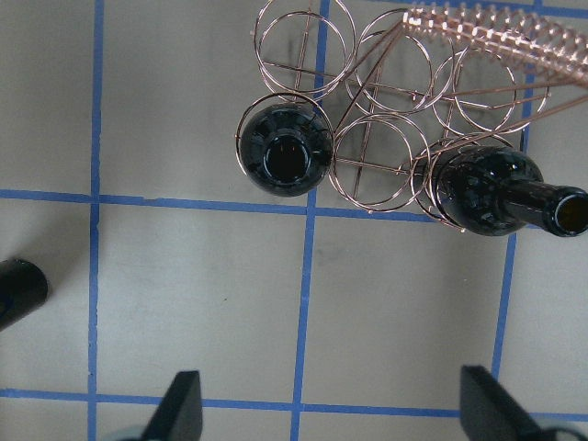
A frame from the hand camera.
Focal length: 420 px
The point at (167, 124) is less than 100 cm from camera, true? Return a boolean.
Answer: True
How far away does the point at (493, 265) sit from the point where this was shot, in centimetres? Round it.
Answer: 50 cm
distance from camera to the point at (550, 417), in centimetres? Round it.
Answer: 52 cm
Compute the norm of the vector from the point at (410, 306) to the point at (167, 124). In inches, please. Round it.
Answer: 14 in
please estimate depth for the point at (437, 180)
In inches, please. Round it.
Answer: 14 in
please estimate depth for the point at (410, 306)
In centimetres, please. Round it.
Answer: 50 cm
